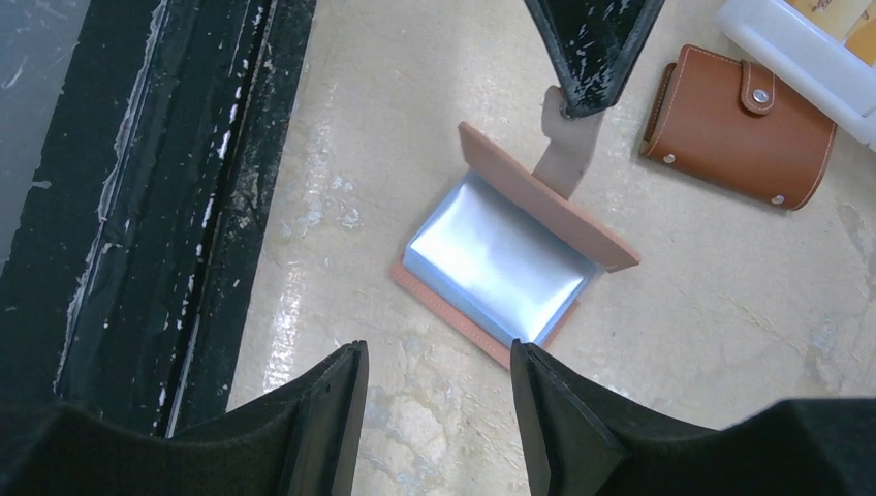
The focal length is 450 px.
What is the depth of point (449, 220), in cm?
27.0
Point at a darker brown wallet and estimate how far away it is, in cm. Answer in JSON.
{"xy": [738, 131], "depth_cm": 27.5}
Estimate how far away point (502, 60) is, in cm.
30.2
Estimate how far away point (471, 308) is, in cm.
26.6
